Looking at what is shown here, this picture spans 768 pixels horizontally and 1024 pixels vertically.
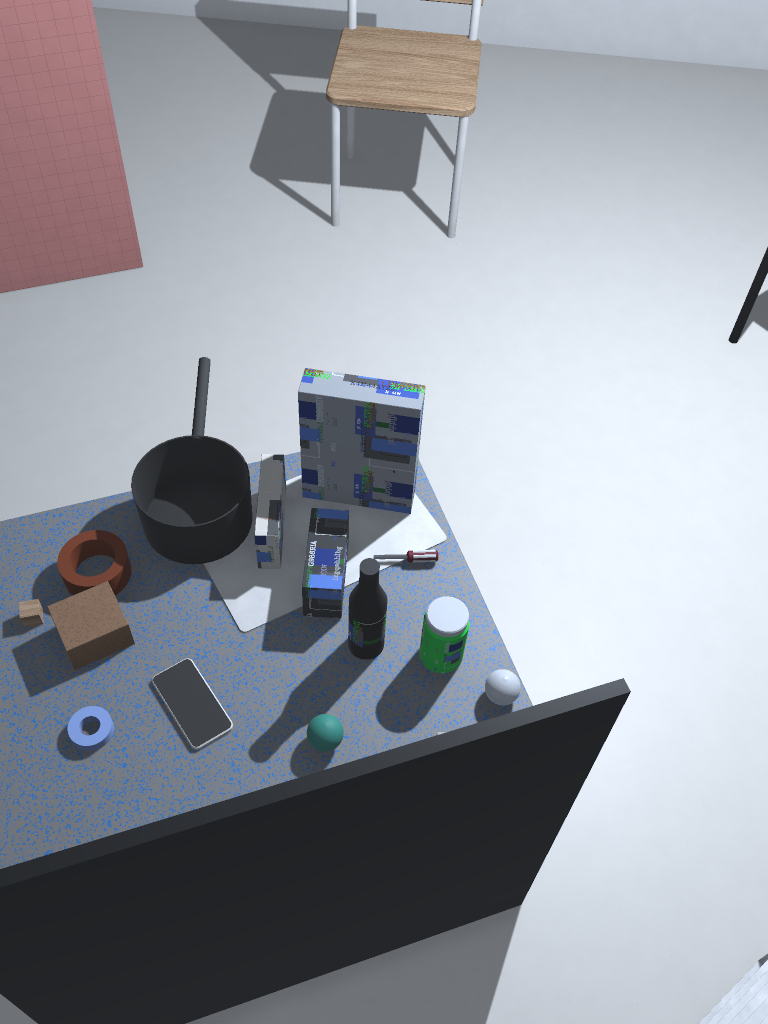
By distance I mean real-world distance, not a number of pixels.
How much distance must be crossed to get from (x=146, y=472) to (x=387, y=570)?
456mm

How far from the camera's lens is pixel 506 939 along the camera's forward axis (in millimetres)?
1974

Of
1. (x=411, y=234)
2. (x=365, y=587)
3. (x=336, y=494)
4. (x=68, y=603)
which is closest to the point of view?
(x=365, y=587)

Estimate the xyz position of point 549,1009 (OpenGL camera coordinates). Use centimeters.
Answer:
(31.3, -94.2, -190.2)

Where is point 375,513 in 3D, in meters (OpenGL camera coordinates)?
(-0.015, -0.003, -1.826)

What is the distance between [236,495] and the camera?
1834 mm

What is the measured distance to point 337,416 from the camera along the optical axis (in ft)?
5.41

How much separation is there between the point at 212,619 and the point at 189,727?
0.655 ft

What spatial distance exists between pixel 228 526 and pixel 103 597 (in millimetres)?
234

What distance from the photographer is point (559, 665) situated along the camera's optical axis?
7.686 ft

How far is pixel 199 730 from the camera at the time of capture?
155.6 centimetres

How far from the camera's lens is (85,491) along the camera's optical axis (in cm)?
259.6

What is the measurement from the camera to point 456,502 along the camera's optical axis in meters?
2.62

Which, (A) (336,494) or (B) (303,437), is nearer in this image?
(B) (303,437)

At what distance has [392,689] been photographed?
1619 mm

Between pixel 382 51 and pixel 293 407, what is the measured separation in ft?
3.85

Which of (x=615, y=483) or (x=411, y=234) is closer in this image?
(x=615, y=483)
